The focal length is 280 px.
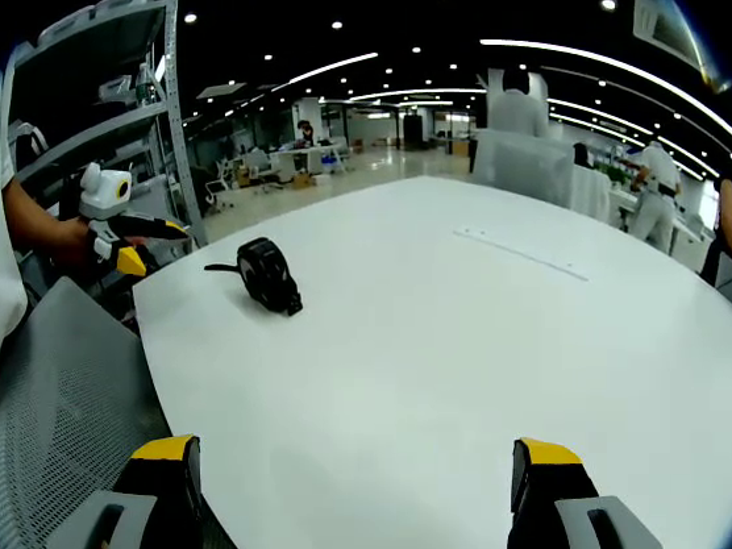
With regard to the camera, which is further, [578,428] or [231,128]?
[231,128]

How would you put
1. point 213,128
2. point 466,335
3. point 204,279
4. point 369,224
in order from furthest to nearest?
point 213,128, point 369,224, point 204,279, point 466,335

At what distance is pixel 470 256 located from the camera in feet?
1.45

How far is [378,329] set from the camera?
0.993 feet

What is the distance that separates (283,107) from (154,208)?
5822 millimetres

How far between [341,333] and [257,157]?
216.80 inches

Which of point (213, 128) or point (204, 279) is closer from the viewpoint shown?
point (204, 279)

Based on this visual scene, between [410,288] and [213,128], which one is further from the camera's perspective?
[213,128]

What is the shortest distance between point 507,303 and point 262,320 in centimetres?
31.4

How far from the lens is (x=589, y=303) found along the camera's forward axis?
316 millimetres

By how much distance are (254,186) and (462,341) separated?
5343mm

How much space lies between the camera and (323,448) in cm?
18.4

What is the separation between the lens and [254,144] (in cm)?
536.0

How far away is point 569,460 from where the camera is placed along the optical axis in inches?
2.58

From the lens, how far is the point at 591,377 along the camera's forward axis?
21.0 centimetres

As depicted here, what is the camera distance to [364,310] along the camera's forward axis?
335 mm

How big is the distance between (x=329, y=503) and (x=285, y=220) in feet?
2.16

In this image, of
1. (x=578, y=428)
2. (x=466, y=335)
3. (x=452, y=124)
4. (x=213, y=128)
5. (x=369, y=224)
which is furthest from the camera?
(x=452, y=124)

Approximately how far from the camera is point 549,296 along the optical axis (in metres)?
0.34

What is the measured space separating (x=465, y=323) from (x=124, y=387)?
16.32 inches

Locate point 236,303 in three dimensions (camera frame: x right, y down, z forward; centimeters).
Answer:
(-18.5, 3.9, 36.8)

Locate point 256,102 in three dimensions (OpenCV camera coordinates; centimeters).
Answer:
(-239.4, -394.9, 505.9)

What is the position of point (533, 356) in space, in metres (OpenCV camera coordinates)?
(0.179, 0.082, 0.248)
